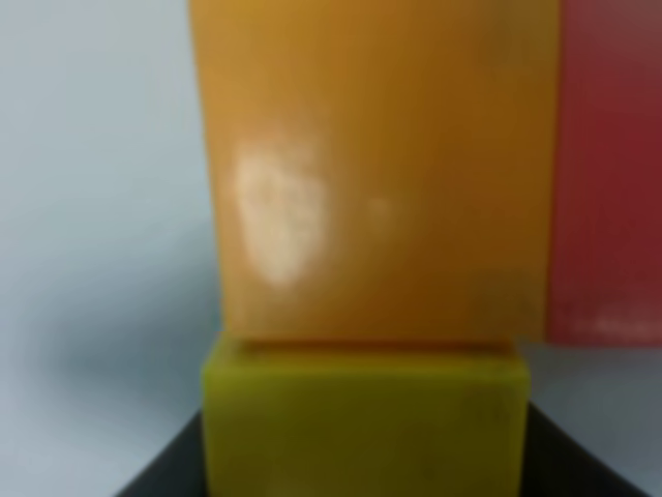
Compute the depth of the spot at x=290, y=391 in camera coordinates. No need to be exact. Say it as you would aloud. Nine centimetres
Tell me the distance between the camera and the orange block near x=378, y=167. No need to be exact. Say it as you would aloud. Eight centimetres
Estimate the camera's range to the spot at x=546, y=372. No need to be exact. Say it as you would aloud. Twelve centimetres
